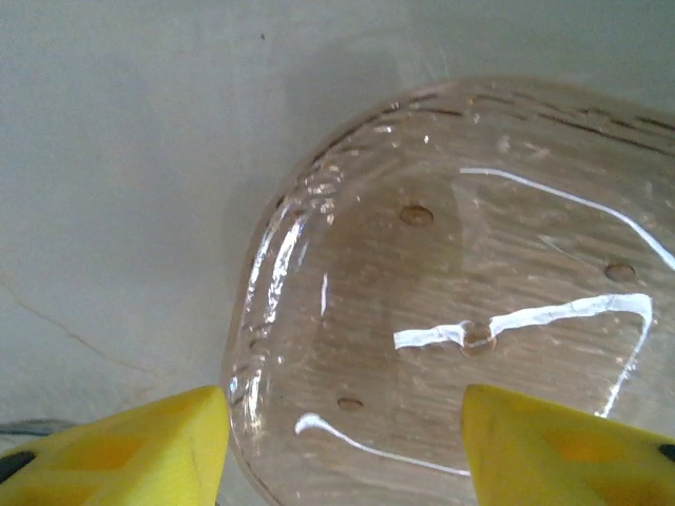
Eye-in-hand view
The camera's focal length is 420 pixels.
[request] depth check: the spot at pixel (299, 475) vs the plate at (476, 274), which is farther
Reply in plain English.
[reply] The spot at pixel (299, 475) is more distant.
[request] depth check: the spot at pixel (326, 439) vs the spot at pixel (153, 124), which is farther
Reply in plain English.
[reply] The spot at pixel (326, 439) is more distant.
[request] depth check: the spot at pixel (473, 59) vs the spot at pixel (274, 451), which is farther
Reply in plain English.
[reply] The spot at pixel (274, 451) is more distant.
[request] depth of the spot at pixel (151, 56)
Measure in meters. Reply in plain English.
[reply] Maybe 0.101 m.
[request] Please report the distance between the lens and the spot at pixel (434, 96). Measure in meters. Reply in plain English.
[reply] Depth: 0.104 m.
